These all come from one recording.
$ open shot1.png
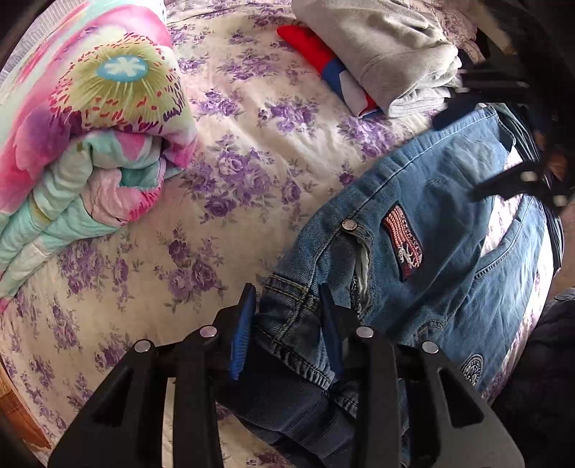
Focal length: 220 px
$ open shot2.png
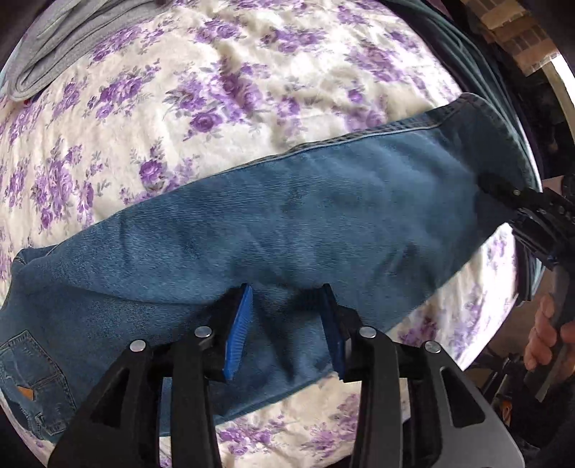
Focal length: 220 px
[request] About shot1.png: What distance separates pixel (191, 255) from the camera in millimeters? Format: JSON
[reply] {"result_mm": 147}
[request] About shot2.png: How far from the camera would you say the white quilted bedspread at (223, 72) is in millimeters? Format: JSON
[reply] {"result_mm": 131}
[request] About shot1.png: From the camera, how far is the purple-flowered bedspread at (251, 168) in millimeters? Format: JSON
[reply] {"result_mm": 172}
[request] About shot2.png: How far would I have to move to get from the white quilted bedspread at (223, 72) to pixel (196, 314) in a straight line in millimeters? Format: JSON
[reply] {"result_mm": 172}
